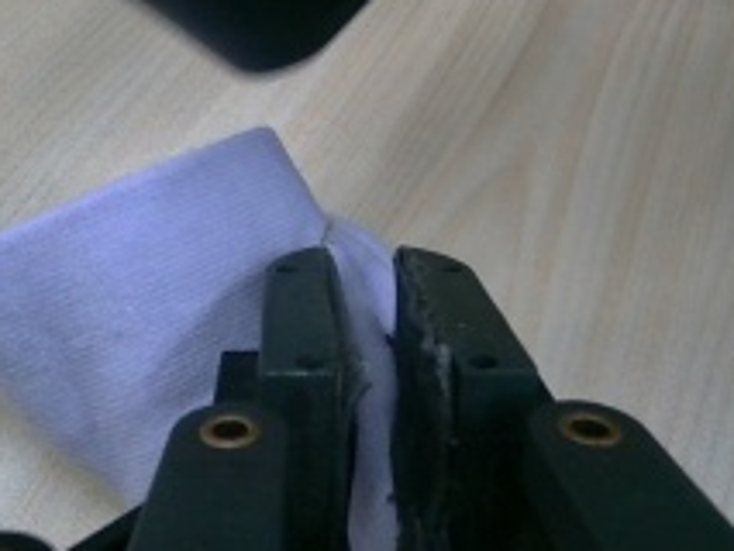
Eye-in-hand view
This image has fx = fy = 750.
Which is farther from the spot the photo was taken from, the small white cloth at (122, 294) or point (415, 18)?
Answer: Point (415, 18).
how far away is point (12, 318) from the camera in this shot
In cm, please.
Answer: Around 8.2cm.
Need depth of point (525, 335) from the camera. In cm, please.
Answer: Around 14.8cm.
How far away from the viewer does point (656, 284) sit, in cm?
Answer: Around 16.2cm.
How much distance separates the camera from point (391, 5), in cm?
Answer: Around 18.5cm.
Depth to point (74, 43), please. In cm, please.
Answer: Around 15.7cm.
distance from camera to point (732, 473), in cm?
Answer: Around 14.4cm.
